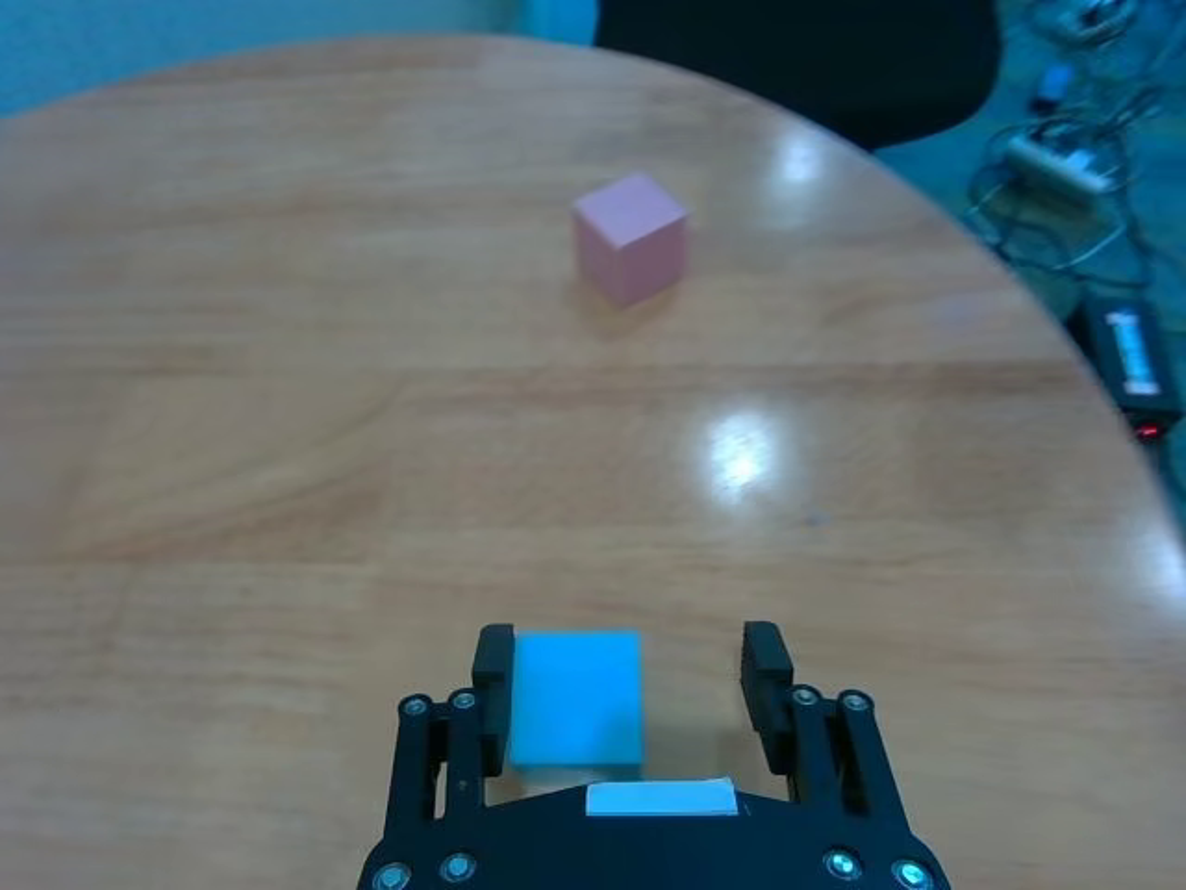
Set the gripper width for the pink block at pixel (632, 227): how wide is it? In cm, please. ~4.5 cm
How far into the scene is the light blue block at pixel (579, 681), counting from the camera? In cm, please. ~16.9 cm
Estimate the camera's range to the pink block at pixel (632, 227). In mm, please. ~252 mm
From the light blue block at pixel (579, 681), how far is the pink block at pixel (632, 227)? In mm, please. ~156 mm
